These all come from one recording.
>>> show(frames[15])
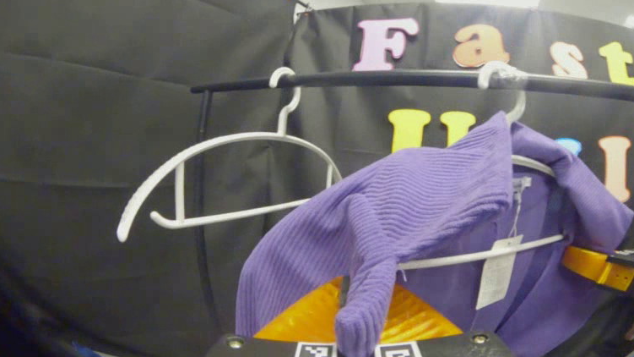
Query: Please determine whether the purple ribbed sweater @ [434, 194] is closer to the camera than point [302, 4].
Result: yep
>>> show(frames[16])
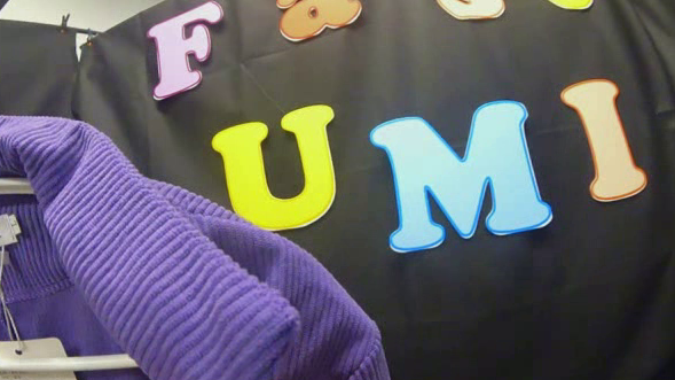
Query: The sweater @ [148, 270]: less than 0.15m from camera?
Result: yep
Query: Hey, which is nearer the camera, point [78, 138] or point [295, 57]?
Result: point [78, 138]
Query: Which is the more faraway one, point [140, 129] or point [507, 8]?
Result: point [140, 129]
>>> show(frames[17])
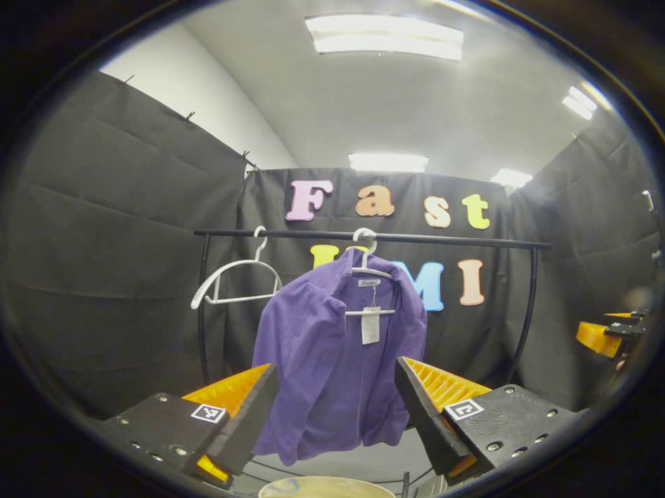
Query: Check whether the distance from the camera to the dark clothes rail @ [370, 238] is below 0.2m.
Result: nope
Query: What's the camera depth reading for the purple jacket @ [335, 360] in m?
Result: about 0.34m
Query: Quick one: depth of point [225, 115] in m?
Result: about 1.57m
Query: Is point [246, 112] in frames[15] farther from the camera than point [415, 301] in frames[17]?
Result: yep
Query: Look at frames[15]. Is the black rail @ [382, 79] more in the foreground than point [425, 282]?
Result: nope
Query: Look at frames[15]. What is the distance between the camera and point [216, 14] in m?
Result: about 0.90m
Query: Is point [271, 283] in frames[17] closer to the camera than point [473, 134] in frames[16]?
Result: nope
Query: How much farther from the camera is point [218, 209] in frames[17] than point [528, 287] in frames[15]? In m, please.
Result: 1.03m
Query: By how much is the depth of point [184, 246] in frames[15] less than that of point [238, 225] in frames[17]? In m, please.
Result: 0.43m
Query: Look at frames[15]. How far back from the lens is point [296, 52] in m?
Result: about 1.22m
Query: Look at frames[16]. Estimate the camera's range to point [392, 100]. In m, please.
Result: about 0.81m
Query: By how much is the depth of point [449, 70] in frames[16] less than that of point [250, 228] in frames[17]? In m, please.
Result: 0.57m
